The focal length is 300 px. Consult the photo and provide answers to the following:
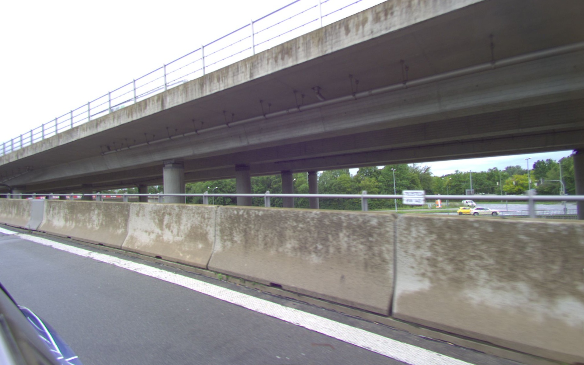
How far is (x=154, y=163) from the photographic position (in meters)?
18.7

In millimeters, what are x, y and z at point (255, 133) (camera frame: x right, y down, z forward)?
(-1388, -2073, 13393)

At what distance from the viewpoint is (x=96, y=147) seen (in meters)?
18.7

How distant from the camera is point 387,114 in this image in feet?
32.9

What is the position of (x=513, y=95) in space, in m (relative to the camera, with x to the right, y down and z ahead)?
(6.05, -2.24, 8.13)

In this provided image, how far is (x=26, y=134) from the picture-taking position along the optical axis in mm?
21442

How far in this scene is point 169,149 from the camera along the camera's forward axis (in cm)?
1717

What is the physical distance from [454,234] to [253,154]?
2640 centimetres

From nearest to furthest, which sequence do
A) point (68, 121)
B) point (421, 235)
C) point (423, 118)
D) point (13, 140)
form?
point (423, 118)
point (68, 121)
point (13, 140)
point (421, 235)

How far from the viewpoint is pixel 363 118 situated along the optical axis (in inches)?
416

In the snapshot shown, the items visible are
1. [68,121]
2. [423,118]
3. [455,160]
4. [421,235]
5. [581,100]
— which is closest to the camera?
[423,118]

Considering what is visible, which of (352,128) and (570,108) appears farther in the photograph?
(570,108)

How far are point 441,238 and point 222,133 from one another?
1159 inches

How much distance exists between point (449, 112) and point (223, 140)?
966cm

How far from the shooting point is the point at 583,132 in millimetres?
18217

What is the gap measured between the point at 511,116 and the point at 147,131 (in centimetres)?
1741

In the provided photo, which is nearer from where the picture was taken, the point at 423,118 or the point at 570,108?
the point at 423,118

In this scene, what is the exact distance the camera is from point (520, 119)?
13797mm

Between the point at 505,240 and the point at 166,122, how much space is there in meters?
33.2

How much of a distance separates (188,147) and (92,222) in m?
8.78

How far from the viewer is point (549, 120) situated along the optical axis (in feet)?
43.1

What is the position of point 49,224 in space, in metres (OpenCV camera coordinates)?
(-7.46, 1.32, 9.53)

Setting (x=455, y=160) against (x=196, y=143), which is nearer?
(x=196, y=143)
